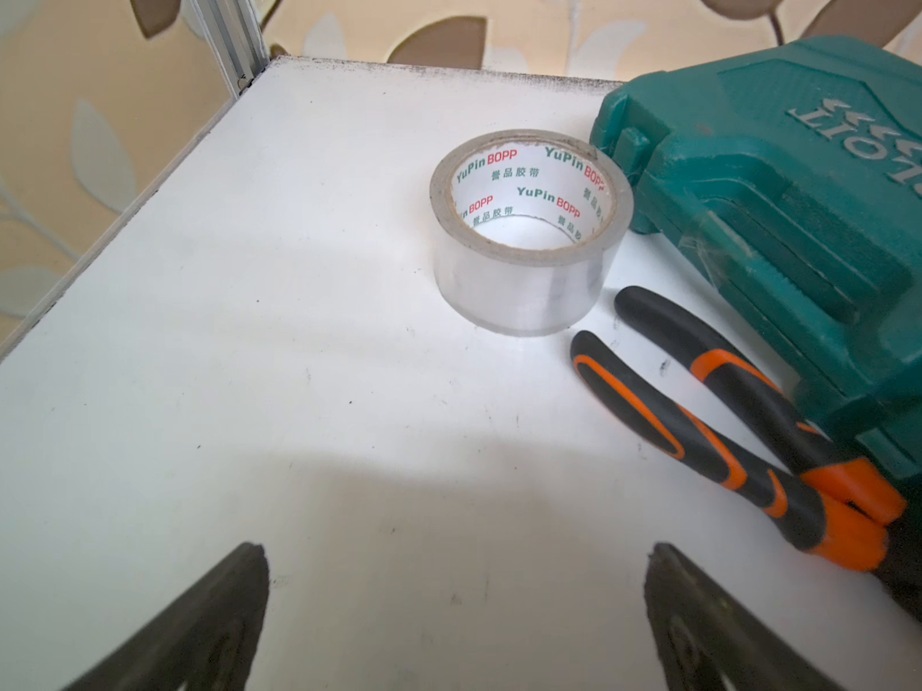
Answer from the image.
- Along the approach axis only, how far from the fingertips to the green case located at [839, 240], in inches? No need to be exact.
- I'd say 4 inches.
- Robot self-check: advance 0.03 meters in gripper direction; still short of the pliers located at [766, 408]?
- Yes
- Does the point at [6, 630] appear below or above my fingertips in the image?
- In the image, the point at [6, 630] is below the fingertips.
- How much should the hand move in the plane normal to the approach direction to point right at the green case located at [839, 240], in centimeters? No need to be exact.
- Move the gripper 16 centimeters right and 5 centimeters up.
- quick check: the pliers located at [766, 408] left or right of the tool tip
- The pliers located at [766, 408]? right.
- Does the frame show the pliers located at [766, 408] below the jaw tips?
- No.
